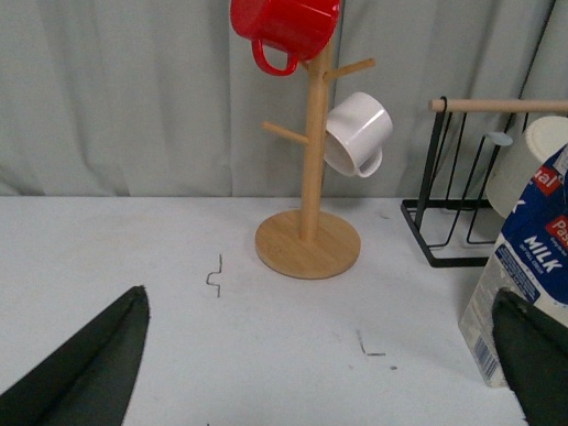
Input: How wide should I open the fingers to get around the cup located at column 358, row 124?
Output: 6.6 centimeters
